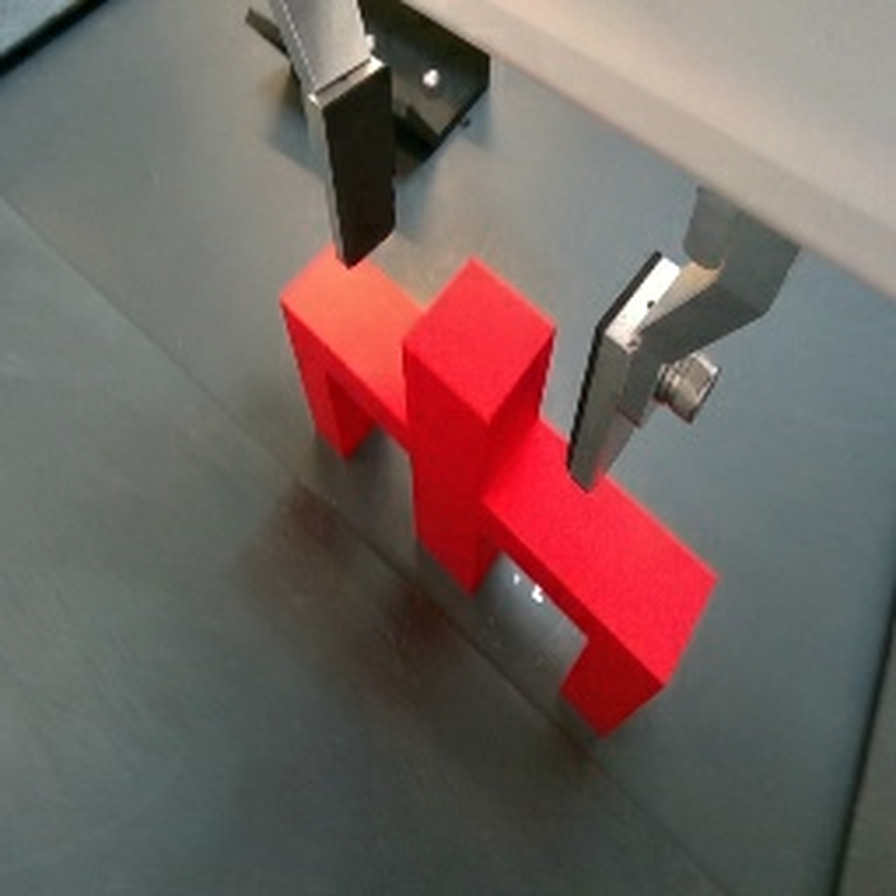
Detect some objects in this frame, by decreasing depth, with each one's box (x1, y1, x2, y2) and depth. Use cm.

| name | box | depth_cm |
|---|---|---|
| black metal bracket | [245, 0, 490, 161] | 33.4 |
| red E-shaped block | [284, 252, 714, 732] | 14.1 |

